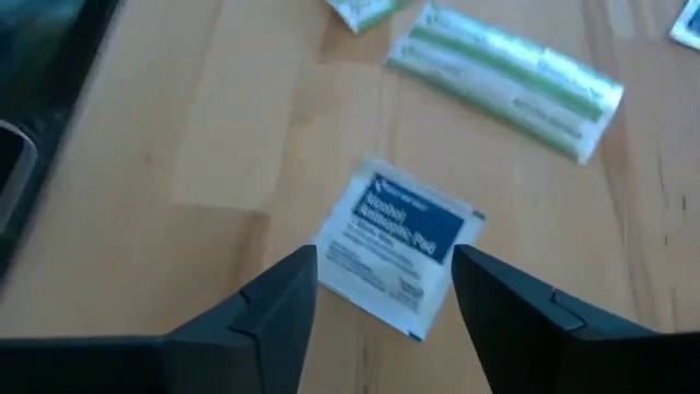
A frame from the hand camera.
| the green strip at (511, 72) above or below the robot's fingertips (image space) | above |
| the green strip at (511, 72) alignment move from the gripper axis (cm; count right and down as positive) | (5.2, -5.3) |
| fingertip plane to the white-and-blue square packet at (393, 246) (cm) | 1.3 |
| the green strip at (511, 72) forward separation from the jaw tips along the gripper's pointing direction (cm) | 5.6 |
